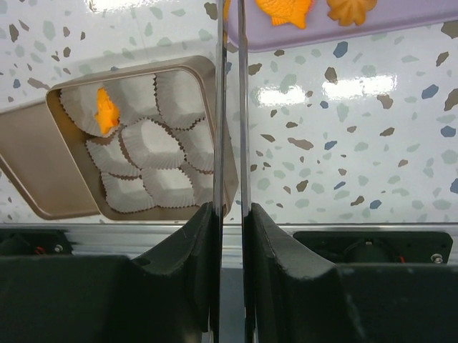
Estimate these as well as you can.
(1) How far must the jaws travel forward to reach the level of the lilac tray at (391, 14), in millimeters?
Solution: 192 mm
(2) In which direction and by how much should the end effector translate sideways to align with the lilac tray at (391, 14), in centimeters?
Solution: 14.3 cm to the right
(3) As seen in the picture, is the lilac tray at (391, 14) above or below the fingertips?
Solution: above
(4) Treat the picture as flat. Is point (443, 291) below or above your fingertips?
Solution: below
